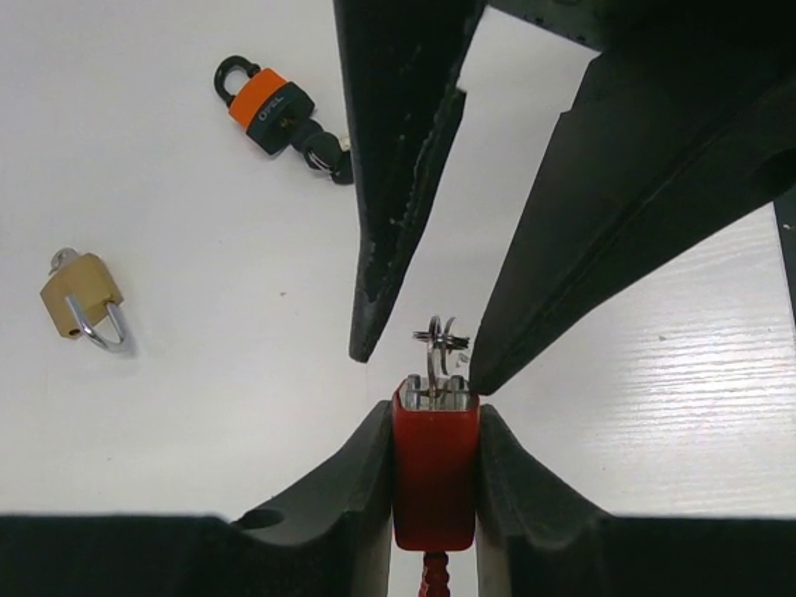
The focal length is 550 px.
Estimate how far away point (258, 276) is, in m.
0.361
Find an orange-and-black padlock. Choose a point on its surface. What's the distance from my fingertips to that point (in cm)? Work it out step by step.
Where the fingertips would meet: at (433, 412), depth ≈ 14.9 cm
Orange-and-black padlock: at (270, 104), depth ≈ 34.8 cm
Ahead = object depth - fingertip depth = 34.8 - 14.9 = 19.9 cm
Right of the fingertips ≈ -10.9 cm
Down from the fingertips ≈ -17.2 cm
Total distance = √(ahead² + right² + down²) = √(19.9² + (-10.9)² + (-17.2)²) = 28.5 cm
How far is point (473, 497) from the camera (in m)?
0.116
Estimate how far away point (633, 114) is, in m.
0.083
